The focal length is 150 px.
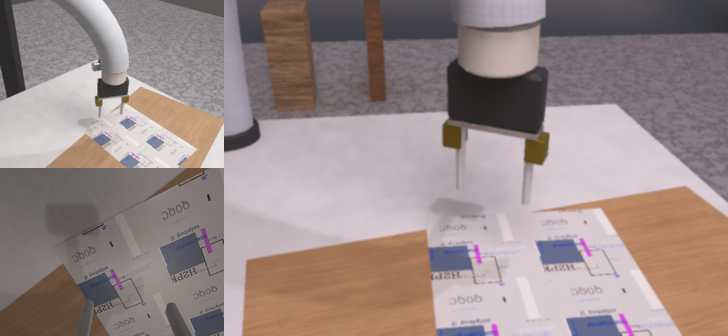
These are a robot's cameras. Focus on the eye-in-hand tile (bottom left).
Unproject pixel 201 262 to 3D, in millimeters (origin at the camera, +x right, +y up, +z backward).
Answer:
(109, -13, -188)

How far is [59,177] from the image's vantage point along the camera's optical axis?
0.162m

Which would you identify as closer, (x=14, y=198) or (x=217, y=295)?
(x=14, y=198)

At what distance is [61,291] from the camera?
206mm

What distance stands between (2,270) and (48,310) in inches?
3.15

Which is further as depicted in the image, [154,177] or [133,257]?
[133,257]

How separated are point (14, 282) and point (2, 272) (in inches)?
0.75

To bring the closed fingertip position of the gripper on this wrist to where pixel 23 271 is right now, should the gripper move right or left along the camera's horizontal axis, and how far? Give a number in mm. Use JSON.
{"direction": "left", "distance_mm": 129}

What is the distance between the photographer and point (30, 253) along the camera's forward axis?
0.190m

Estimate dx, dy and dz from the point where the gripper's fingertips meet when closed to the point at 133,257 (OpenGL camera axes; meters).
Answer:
(0.011, 0.040, -0.058)

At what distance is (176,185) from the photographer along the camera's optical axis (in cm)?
16.1

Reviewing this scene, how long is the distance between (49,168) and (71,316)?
0.188 metres

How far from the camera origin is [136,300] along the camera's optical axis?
0.681ft

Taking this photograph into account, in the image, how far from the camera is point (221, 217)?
0.170m

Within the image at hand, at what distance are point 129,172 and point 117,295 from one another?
5.86 inches

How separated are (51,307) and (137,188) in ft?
0.624

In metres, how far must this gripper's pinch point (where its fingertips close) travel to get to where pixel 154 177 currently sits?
0.131

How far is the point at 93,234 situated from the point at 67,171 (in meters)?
0.071

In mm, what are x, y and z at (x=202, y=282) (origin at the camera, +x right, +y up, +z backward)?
(115, -39, -197)

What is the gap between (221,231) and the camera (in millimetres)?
175

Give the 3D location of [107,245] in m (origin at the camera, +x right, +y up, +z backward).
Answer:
(-0.006, 0.008, -0.184)

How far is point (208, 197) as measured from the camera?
16.4 centimetres

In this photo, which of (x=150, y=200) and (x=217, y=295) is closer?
(x=150, y=200)

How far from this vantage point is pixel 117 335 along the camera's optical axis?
22.8 centimetres
